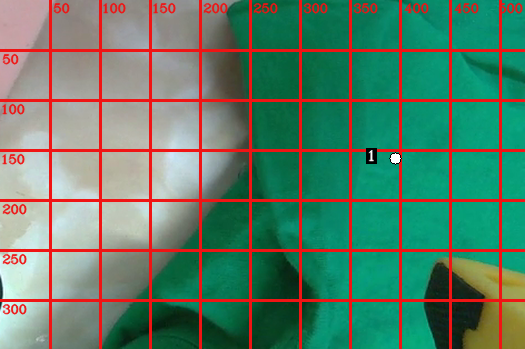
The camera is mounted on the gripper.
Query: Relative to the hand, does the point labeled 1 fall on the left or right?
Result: right
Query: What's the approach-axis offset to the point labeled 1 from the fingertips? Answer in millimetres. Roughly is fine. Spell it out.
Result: eighty-eight millimetres
